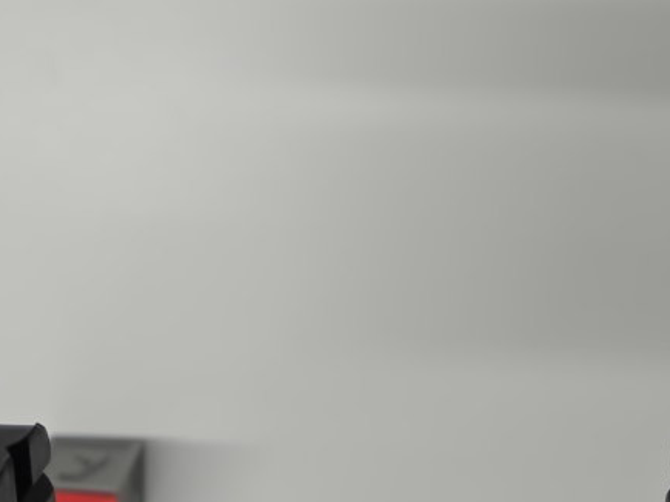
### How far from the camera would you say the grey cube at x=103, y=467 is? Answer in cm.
44 centimeters.

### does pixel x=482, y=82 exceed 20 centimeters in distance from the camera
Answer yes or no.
Yes.

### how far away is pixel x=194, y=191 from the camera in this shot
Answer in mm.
435 millimeters.

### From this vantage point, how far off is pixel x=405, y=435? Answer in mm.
471 millimeters.

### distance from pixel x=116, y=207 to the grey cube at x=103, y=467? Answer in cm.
14 centimeters.

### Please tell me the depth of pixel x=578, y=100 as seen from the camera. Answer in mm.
417 millimeters.

